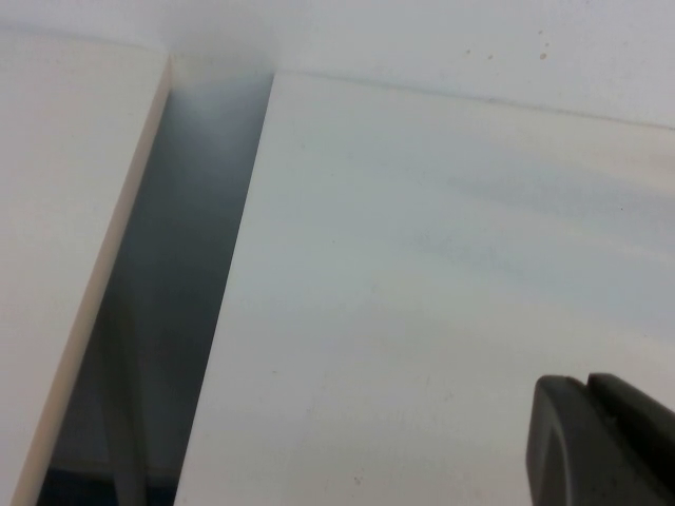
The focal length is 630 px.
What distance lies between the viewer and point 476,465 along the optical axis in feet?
0.995

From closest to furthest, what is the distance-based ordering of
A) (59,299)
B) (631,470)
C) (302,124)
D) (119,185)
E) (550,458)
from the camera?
(631,470) → (550,458) → (59,299) → (119,185) → (302,124)

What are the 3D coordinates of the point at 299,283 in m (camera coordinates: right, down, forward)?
(-0.021, 0.012, 0.377)

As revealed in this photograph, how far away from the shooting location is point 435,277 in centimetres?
39.7

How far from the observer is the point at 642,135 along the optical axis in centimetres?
57.2

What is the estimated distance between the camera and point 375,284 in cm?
38.5

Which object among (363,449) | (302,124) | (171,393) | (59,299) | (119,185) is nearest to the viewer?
(363,449)

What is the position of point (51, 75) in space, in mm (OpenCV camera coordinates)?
(-235, -156, 534)

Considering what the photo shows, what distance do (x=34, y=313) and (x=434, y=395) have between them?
8.58 inches

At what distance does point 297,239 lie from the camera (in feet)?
1.331

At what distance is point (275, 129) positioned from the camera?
0.500 meters

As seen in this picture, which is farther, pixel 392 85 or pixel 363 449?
pixel 392 85

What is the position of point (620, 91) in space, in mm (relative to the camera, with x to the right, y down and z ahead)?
(248, -148, 555)

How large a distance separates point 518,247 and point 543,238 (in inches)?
0.93

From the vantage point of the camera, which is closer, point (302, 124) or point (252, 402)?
point (252, 402)

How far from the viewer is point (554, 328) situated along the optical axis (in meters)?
0.378

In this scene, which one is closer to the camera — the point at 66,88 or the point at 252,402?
the point at 252,402

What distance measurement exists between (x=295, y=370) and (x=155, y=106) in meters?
0.306

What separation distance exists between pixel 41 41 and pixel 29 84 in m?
0.076

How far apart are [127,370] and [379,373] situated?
568 mm

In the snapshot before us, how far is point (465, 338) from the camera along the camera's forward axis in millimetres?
362

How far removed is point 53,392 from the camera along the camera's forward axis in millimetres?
314

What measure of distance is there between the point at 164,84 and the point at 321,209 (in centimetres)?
22.6
